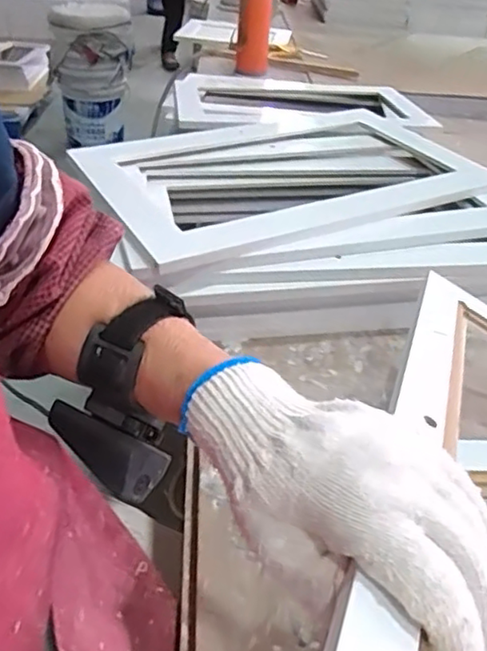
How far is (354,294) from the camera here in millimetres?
580

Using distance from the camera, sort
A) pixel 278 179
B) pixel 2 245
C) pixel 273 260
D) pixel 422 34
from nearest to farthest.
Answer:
pixel 2 245, pixel 273 260, pixel 278 179, pixel 422 34

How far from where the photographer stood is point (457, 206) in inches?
25.65

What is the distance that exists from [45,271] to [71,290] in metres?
0.02

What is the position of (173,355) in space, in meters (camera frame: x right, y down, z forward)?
(-0.035, 0.013, 0.314)

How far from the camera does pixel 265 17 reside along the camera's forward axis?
1.22 metres

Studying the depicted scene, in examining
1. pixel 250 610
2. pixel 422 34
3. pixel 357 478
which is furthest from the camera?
pixel 422 34

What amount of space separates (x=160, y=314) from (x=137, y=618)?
20.0 centimetres

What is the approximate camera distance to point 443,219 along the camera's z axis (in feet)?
2.07

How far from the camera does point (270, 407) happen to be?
28.8 centimetres

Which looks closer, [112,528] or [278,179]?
[112,528]

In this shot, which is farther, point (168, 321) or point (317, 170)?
point (317, 170)

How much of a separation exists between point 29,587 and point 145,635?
0.692 ft

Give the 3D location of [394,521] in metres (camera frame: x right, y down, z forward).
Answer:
(0.056, 0.071, 0.242)

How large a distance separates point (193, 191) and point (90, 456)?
44.1cm

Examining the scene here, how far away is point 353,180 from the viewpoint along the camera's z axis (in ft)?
2.43

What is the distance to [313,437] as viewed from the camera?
0.27 metres

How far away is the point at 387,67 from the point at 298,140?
3.017 ft

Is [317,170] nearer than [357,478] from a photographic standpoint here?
No

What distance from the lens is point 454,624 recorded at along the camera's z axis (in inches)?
9.08

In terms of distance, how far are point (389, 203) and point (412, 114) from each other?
0.49m

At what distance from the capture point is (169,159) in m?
0.71

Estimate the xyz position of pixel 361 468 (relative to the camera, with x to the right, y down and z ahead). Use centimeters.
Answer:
(4.6, 5.3, 25.1)
